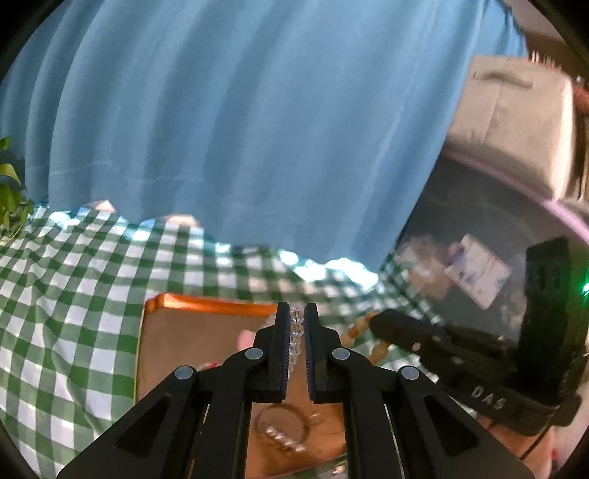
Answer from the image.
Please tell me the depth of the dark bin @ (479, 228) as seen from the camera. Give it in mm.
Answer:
405 millimetres.
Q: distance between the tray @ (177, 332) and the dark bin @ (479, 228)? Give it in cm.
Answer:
63.2 centimetres.
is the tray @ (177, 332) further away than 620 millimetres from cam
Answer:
No.
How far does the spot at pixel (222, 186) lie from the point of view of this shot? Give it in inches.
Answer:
15.8 inches.
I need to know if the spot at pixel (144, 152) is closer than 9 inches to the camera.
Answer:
No.
